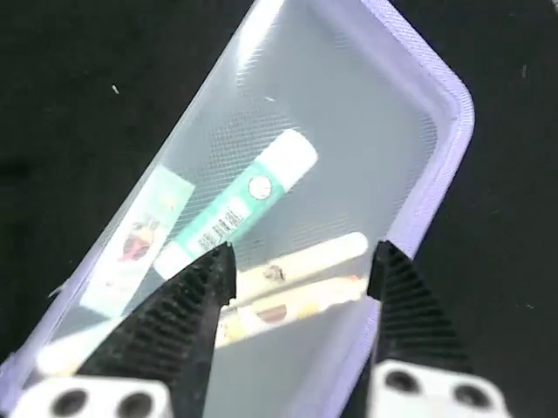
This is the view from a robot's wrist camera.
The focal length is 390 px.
The z-distance from the camera to the cream pen-like stick @ 305,262 is 21.0 cm.
The green-and-white glue stick @ 240,205 has a depth from the camera of 20.0 cm.
The z-distance from the camera to point 464,221 is 23.0 cm.
The cream pen-like stick @ 305,262 lies at a distance from point 269,331 of about 4.0 cm.
The pouch @ 349,114 sits 21.6 cm from the camera.
